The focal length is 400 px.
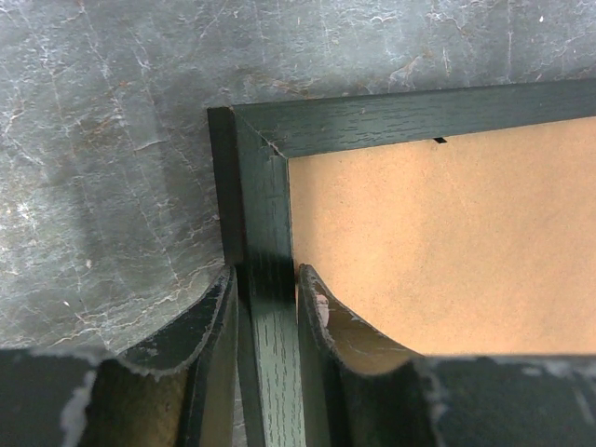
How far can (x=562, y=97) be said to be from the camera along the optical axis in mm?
204

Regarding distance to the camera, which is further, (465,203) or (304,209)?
(465,203)

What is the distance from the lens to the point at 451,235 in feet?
0.631

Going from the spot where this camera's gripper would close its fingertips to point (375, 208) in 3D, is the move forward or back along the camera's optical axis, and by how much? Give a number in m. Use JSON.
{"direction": "forward", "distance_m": 0.020}

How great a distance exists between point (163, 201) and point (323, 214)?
0.060 meters

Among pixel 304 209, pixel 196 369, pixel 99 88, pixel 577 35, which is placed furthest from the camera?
pixel 577 35

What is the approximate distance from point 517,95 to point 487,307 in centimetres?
10.7

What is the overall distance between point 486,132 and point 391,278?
82 mm

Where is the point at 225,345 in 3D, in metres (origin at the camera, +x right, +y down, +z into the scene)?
(-0.017, 0.029, 0.095)

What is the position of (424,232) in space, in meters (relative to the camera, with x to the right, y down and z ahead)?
(0.056, 0.004, 0.184)

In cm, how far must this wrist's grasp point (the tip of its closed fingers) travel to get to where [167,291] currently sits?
3.9

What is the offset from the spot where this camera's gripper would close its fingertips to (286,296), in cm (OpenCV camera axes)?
(0.6, 0.7, -0.3)

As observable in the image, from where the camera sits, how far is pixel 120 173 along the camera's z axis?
0.433 feet

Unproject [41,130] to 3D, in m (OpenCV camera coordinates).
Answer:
(-0.079, -0.028, 0.118)

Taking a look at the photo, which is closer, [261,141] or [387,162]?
[261,141]

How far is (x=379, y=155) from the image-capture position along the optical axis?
16.4cm

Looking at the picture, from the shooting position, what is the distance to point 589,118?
0.749ft

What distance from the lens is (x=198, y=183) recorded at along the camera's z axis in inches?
5.72

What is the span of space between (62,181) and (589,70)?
0.273 metres

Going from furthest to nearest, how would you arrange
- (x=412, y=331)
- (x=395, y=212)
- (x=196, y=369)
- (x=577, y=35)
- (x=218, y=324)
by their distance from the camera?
(x=577, y=35) → (x=412, y=331) → (x=395, y=212) → (x=218, y=324) → (x=196, y=369)

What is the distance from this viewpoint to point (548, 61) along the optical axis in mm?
217

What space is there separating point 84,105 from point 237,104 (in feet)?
0.168

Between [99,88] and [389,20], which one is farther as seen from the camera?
[389,20]

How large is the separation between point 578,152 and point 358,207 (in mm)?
148

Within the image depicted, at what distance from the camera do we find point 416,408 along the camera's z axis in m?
0.037

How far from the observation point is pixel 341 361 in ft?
0.210

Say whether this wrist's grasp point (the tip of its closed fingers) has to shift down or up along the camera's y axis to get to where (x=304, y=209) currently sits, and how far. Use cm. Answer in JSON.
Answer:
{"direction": "up", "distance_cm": 2.4}
